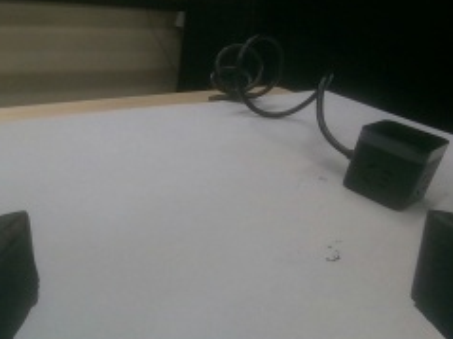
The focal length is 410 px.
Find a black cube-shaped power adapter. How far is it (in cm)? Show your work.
Location: (397, 158)
Edges: (355, 148), (430, 178)
Size in pixels = sqrt((430 - 355)^2 + (178 - 148)^2) = 81 px
Physical size: about 6.7 cm
Distance from the camera = focal length * physical size / size in pixels = 410 * 6.7 / 81 = 33.9 cm
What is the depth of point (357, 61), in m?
0.917
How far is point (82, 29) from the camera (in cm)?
145.9
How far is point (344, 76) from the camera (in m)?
0.948
